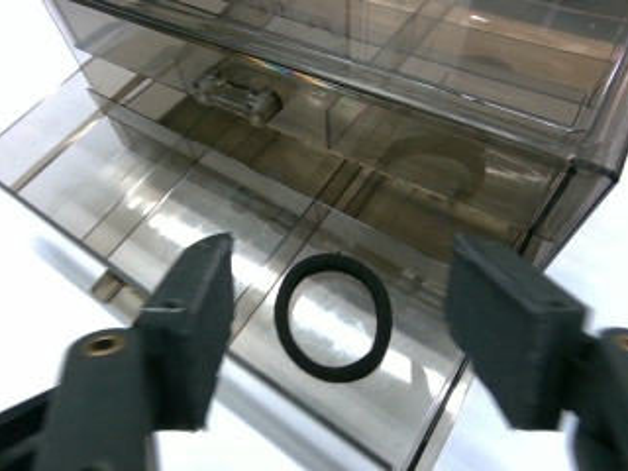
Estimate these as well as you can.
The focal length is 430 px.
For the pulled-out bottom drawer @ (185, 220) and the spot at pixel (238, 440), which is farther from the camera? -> The pulled-out bottom drawer @ (185, 220) is the more distant one.
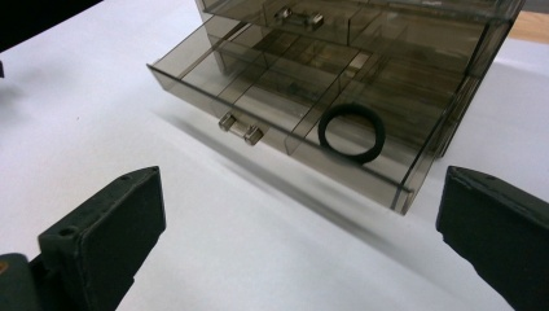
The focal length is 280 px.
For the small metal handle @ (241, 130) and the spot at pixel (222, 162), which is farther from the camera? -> The spot at pixel (222, 162) is the more distant one.
